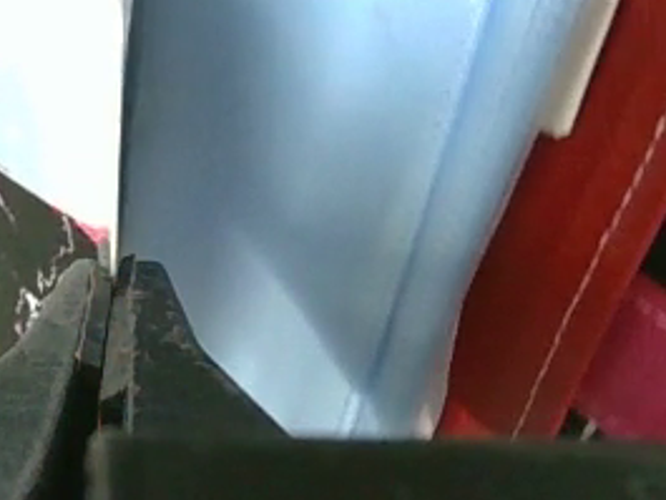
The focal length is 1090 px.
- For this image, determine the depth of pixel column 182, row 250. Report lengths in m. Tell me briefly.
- The depth of pixel column 182, row 250 is 0.165 metres.
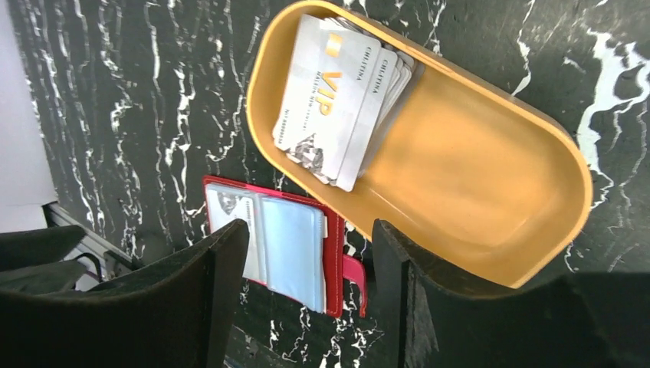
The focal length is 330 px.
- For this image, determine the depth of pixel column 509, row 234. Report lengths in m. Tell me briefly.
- The depth of pixel column 509, row 234 is 0.190 metres.
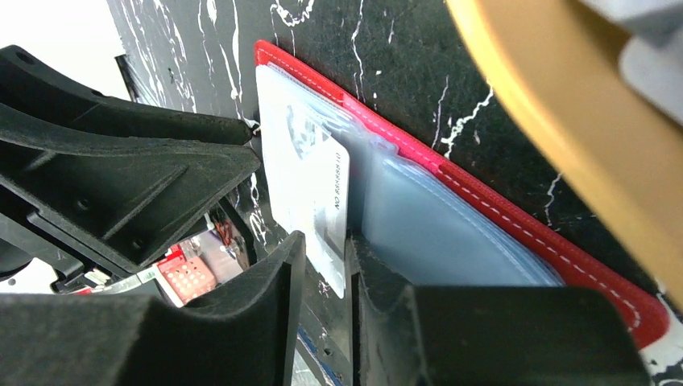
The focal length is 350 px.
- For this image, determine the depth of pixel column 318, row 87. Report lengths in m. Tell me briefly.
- The depth of pixel column 318, row 87 is 0.129 metres.
